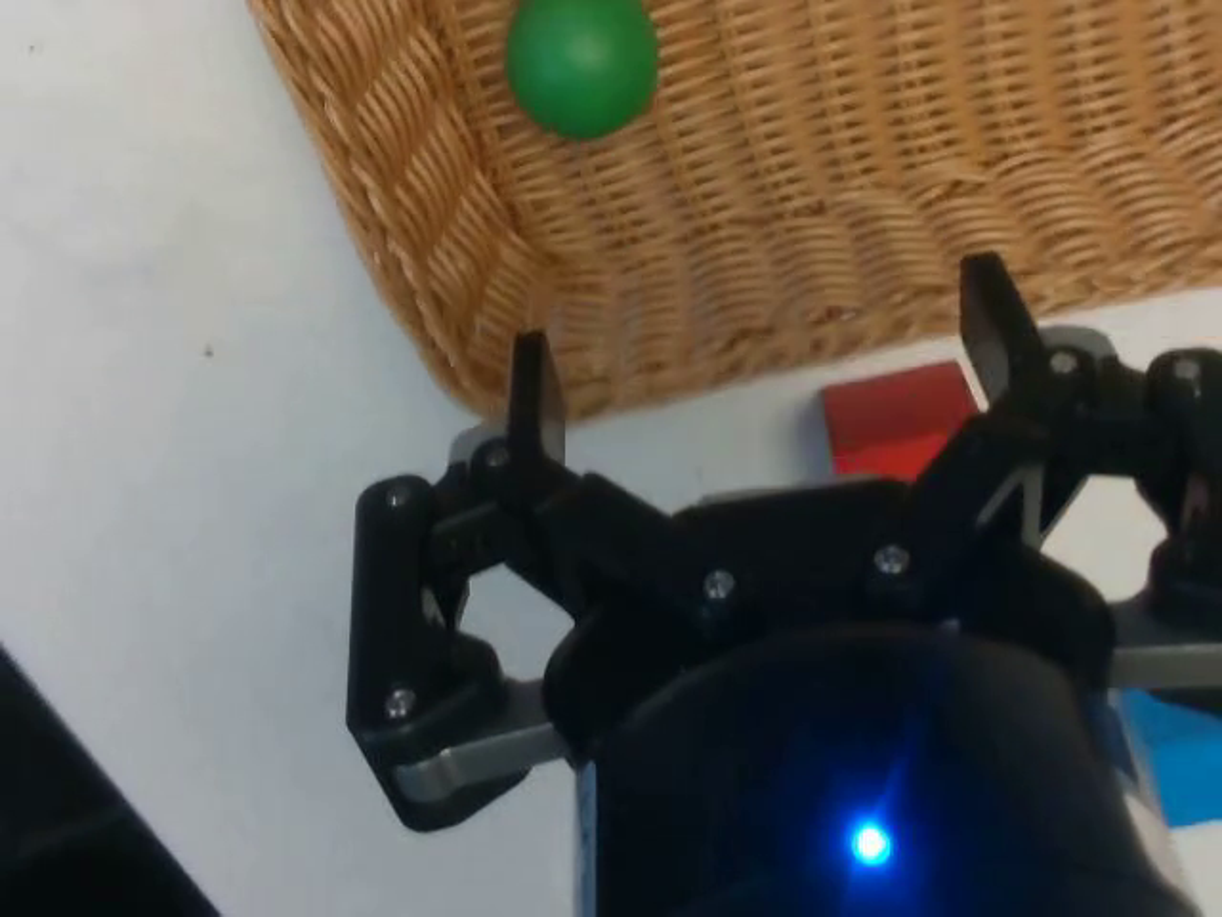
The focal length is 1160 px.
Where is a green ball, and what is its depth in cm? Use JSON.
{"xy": [583, 63], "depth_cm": 31.3}
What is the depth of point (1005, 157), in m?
0.36
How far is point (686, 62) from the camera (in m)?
0.35
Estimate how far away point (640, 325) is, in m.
0.37
